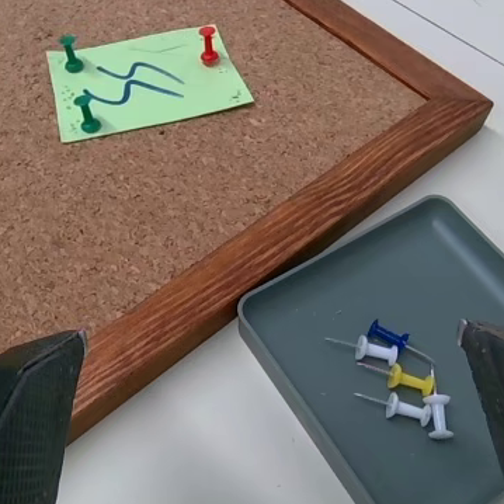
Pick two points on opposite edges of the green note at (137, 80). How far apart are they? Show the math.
Actual size ≈ 7.4 cm
Endpoints: (53, 97), (232, 62)
Size in the image = √((232 - 53)² + (97 - 62)²) = 182 px
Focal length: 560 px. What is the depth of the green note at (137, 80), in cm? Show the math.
Distance from the camera = focal length · actual size / size in the image = 560 · 7.4 / 182 = 22.8 cm
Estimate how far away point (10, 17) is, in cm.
24.2
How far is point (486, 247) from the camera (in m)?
0.192
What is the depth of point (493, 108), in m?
0.239
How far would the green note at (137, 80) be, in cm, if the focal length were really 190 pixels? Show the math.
Distance from the camera = focal length · actual size / size in the image = 190 · 7.4 / 182 = 7.7 cm
